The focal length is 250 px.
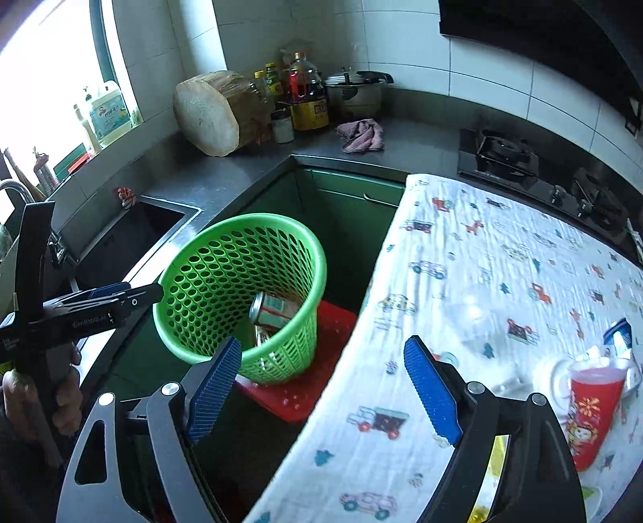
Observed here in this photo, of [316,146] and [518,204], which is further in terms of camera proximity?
[316,146]

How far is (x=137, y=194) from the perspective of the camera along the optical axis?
66.0 centimetres

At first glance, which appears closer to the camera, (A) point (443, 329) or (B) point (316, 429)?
(B) point (316, 429)

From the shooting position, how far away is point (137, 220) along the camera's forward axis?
0.625 meters

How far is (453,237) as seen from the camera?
1.116 ft

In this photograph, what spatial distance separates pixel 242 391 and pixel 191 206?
0.444 meters

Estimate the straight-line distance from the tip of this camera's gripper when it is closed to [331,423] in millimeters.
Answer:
133

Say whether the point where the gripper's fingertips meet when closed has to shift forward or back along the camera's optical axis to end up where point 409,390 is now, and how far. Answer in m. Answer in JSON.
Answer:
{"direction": "forward", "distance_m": 0.087}

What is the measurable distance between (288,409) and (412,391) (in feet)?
0.974

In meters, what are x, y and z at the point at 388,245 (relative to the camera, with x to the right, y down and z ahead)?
(0.101, -0.042, 0.357)

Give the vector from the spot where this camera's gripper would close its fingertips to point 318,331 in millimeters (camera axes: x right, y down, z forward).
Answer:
(-5, 86, 386)

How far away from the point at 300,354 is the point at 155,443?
0.331 m

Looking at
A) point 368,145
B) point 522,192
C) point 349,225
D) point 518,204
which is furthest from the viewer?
point 349,225

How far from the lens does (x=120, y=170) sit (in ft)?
1.920

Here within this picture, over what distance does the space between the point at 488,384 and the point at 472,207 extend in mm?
315

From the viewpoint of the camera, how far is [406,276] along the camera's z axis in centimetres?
30.5

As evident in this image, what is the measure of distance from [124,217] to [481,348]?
0.915 m

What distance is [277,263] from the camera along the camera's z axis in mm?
462

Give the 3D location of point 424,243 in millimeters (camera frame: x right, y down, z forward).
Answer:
(151, -43, 337)

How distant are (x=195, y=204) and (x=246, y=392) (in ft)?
1.462

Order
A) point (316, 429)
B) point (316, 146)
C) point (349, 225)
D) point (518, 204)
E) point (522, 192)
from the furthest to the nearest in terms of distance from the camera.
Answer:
1. point (349, 225)
2. point (316, 146)
3. point (522, 192)
4. point (518, 204)
5. point (316, 429)

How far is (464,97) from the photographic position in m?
0.629

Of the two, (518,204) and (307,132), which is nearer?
(518,204)

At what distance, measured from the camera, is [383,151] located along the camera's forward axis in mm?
584

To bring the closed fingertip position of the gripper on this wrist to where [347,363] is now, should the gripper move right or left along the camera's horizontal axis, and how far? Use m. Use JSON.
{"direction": "right", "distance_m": 0.027}

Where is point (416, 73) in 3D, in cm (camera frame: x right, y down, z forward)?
(36.2, -75.7, 65.6)

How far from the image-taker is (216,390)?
0.260 ft
